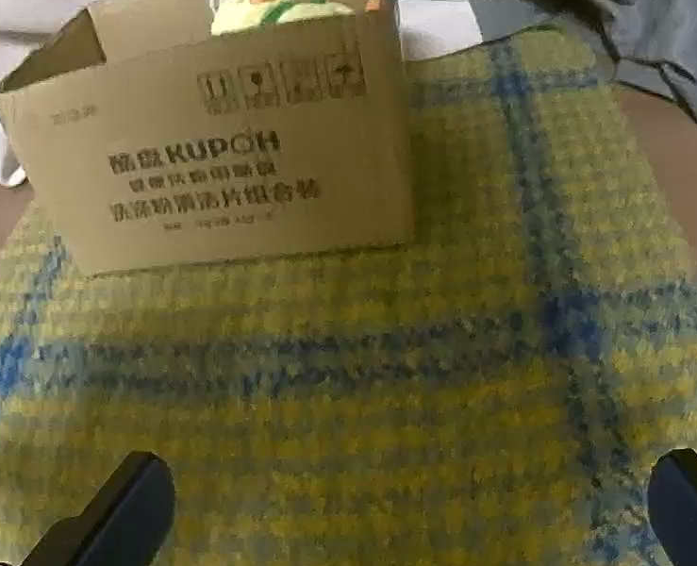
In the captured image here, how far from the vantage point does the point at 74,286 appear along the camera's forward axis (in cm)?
38.7

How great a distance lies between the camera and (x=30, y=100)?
281 mm

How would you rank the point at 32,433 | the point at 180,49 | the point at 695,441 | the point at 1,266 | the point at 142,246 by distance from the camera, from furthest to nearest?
the point at 1,266
the point at 142,246
the point at 32,433
the point at 180,49
the point at 695,441

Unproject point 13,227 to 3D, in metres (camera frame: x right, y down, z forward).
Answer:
(-0.310, -0.051, 0.472)

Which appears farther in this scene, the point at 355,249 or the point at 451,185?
the point at 451,185

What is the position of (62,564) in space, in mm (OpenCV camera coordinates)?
(-43, 41, 72)

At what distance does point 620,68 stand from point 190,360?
43.4 cm

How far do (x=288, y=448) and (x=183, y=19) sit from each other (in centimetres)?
31.1

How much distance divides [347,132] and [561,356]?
156mm

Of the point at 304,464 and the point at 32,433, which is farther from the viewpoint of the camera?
the point at 32,433

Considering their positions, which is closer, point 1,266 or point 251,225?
point 251,225

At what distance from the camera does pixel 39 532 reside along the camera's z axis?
257 mm

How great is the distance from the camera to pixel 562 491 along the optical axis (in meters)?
0.23

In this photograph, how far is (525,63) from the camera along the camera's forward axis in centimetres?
49.5

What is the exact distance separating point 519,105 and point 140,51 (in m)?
0.30

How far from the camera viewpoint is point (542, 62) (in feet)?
1.62

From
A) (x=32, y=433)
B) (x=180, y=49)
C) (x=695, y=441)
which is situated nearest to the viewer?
(x=695, y=441)

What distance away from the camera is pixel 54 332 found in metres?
0.36

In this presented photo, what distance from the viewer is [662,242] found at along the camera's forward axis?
1.033ft

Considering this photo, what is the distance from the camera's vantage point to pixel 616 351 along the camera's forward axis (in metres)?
0.27

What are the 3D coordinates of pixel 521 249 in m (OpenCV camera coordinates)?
(0.101, -0.020, 0.333)

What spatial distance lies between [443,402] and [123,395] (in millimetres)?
178

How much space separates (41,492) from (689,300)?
373mm
